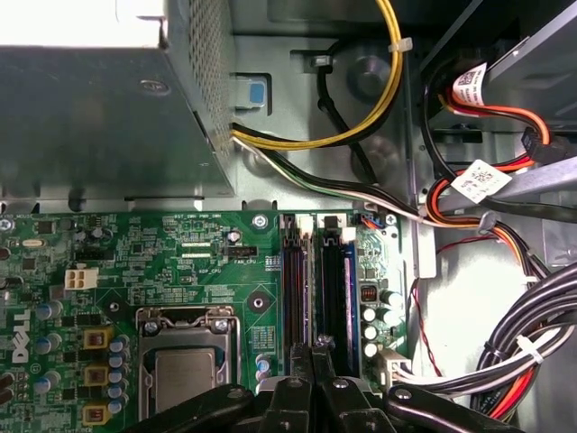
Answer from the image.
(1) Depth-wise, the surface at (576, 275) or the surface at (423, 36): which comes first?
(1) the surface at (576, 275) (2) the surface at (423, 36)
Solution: (1)
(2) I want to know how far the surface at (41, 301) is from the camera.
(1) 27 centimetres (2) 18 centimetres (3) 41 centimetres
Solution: (2)
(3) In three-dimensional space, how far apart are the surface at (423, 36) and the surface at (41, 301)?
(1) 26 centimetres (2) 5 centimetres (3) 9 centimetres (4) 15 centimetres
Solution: (1)
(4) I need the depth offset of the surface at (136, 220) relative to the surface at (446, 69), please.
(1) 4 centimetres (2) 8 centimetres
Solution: (1)
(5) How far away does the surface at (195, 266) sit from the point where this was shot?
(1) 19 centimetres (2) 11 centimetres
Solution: (1)
